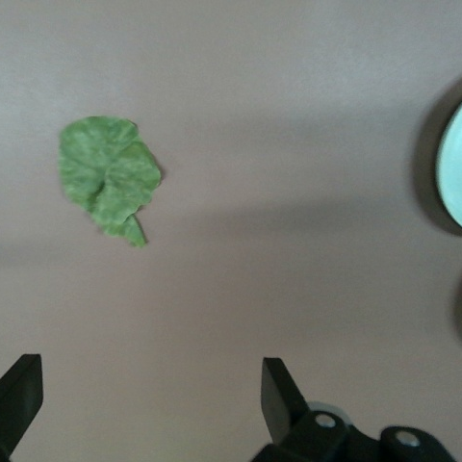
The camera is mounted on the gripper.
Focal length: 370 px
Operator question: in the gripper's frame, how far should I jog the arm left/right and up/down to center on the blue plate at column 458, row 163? 32.0 centimeters right, then 12.0 centimeters up
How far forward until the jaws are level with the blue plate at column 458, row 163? 25.4 centimeters
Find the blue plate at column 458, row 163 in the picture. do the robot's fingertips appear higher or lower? lower
